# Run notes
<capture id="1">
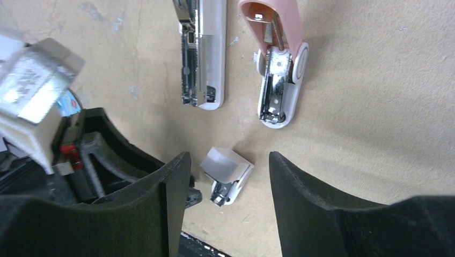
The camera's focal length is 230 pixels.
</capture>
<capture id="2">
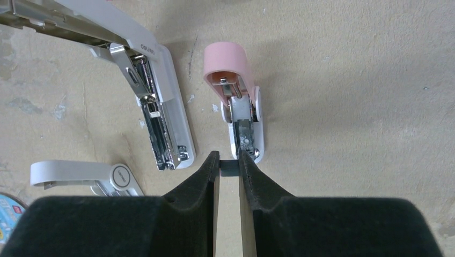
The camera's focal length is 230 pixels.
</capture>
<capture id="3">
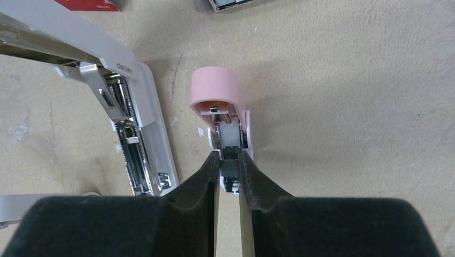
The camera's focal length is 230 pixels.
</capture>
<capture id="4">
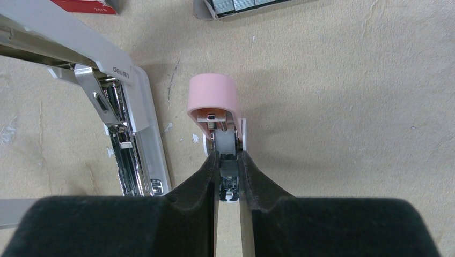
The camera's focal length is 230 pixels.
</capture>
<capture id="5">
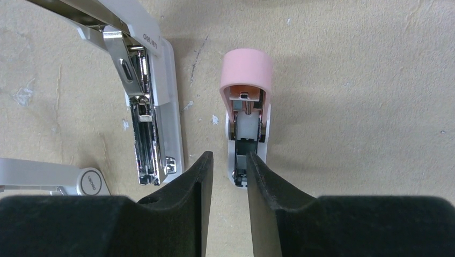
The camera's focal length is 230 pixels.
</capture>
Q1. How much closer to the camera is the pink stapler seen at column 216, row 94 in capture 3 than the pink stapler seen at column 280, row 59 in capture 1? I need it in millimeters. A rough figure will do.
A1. 54 mm

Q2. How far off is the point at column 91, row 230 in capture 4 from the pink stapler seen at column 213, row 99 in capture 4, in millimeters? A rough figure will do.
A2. 71 mm

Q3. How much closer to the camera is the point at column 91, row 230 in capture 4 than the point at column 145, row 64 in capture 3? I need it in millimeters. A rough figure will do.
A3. 132 mm

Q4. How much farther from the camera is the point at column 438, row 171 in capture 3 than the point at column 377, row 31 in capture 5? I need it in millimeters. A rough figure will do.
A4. 24 mm

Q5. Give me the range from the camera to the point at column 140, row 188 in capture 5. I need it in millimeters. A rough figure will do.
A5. 195 mm

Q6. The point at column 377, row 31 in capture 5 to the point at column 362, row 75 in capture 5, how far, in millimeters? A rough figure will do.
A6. 27 mm

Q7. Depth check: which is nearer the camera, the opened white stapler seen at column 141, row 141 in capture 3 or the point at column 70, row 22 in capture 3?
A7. the point at column 70, row 22 in capture 3

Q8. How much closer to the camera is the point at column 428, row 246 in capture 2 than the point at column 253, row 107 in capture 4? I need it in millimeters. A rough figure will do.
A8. 136 mm

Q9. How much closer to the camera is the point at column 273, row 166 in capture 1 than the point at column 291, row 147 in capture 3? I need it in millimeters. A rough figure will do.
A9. 39 mm

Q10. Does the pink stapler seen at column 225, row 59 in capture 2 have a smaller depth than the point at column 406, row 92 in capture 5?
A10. yes

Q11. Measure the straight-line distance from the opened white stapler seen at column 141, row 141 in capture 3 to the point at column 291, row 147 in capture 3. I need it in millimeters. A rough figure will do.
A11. 106 mm

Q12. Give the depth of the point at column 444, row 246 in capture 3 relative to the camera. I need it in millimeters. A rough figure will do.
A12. 181 mm

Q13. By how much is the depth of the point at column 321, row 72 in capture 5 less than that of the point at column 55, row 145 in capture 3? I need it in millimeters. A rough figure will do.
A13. 43 mm

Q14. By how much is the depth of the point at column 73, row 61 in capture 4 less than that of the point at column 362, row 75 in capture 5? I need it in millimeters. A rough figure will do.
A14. 42 mm

